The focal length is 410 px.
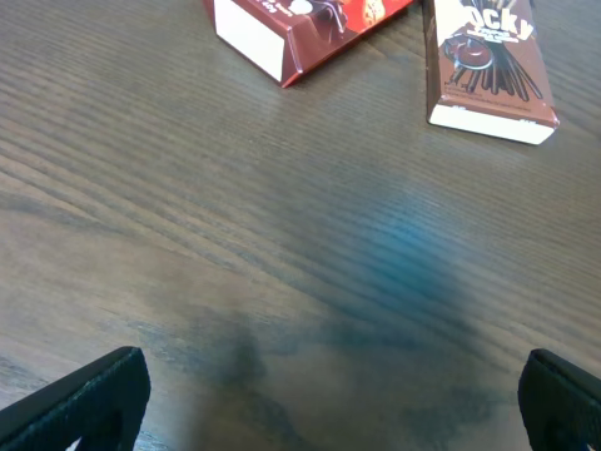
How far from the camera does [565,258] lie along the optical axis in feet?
0.71

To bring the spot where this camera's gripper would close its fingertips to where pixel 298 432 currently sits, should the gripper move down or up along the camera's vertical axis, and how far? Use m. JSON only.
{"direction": "down", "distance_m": 0.049}

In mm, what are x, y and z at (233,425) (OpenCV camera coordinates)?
(-26, 79, 162)

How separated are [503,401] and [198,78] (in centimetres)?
23.5

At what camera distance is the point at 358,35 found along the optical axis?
251 mm

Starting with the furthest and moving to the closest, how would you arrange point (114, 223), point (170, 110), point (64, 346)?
point (170, 110)
point (114, 223)
point (64, 346)

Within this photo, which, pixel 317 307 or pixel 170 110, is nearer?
pixel 317 307

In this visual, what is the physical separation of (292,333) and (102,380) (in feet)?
0.35

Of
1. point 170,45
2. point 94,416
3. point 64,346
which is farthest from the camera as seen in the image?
point 170,45

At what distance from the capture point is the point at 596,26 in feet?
1.10

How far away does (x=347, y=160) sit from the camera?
0.23 metres

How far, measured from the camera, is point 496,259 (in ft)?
0.69

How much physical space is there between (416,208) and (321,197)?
0.05 metres

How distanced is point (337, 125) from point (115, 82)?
126 millimetres

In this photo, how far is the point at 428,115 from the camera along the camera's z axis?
0.24 meters

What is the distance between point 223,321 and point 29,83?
0.548ft

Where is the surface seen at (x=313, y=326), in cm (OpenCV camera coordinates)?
(0.6, 4.5, 18.4)

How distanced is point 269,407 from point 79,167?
146 mm

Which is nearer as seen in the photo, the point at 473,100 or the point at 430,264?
the point at 430,264

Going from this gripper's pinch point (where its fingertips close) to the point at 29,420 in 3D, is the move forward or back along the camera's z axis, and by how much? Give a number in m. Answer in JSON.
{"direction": "back", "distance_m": 0.030}

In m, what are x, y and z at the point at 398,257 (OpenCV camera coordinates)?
(0.050, 0.016, 0.205)

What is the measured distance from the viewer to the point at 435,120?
24.4 cm

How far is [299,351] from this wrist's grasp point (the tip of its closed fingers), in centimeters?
8.6

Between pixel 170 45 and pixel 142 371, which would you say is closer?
pixel 142 371

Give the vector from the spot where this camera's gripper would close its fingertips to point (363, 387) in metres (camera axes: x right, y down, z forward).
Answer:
(0.021, 0.036, 0.079)

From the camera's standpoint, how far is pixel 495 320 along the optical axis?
0.20m

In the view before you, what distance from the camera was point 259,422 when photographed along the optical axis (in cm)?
16.3
